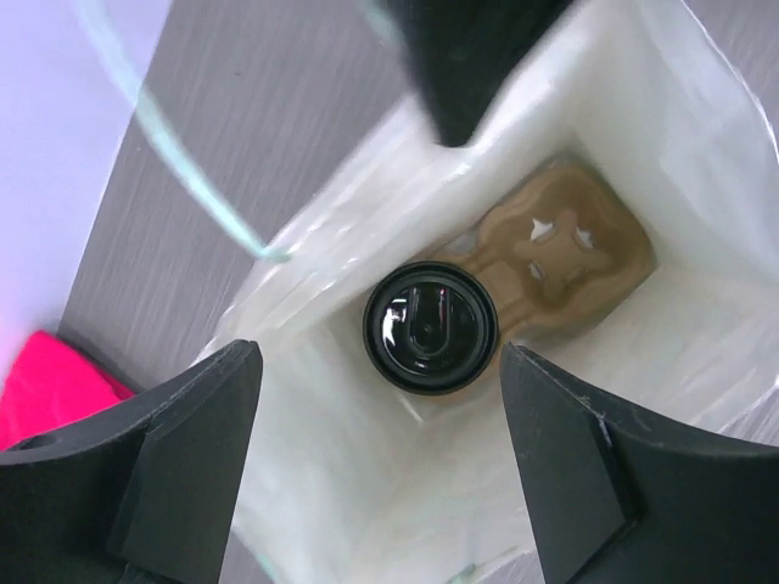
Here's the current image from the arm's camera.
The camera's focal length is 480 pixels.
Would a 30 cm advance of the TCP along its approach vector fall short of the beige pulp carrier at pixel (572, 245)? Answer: Nope
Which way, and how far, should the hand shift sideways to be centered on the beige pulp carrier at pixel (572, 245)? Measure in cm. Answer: Probably 13.4 cm to the right.
